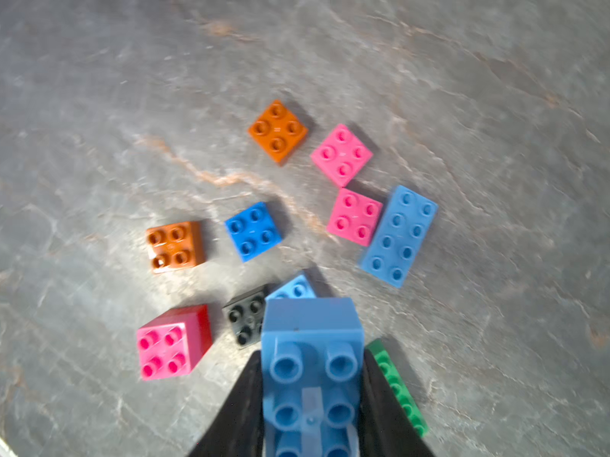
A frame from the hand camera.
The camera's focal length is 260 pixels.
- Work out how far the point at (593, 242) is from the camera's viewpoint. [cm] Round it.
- 20 cm or so.
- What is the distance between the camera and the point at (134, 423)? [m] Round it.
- About 0.21 m.
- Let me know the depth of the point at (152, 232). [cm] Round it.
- Somewhere near 18 cm.
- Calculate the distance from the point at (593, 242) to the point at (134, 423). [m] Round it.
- Around 0.39 m.
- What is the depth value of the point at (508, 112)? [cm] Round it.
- I'd estimate 20 cm.
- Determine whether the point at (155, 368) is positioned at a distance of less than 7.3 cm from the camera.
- no
